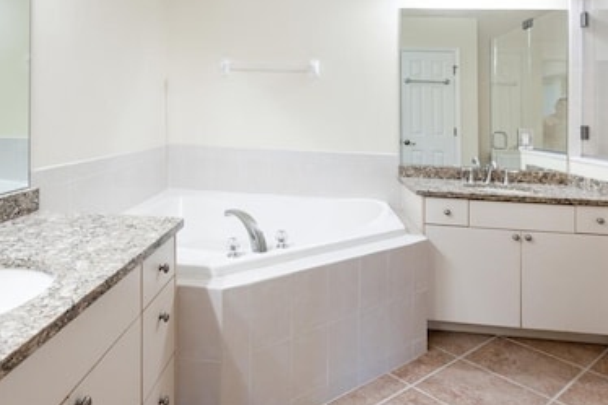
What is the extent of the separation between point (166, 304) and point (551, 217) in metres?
2.00

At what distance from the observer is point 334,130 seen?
113 inches

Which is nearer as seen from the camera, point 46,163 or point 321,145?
point 46,163

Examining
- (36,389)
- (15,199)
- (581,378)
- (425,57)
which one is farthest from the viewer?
(425,57)

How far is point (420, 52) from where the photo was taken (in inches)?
110

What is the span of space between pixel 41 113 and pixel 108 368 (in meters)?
1.02

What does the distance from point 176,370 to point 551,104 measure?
267 cm

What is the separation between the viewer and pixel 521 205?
94.7 inches

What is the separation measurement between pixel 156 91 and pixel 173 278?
1.62 metres

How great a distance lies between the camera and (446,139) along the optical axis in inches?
114

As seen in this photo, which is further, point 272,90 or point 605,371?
point 272,90

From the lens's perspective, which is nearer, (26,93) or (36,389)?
(36,389)

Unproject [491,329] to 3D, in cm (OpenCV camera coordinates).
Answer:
(99, 67, 259)

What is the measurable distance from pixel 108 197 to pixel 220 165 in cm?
97

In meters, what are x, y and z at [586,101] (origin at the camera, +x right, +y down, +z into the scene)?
(1.68, -0.63, 2.82)

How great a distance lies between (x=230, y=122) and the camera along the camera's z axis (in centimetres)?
285

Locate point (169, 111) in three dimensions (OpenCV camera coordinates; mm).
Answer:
(-938, -636, 2824)

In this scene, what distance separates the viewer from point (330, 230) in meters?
2.77

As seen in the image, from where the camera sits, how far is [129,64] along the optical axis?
219cm

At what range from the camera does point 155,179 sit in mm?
2660

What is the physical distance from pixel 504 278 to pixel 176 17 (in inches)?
99.7

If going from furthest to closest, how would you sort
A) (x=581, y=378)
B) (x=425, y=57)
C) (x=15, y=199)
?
(x=425, y=57)
(x=581, y=378)
(x=15, y=199)

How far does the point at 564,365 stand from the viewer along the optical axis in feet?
7.71
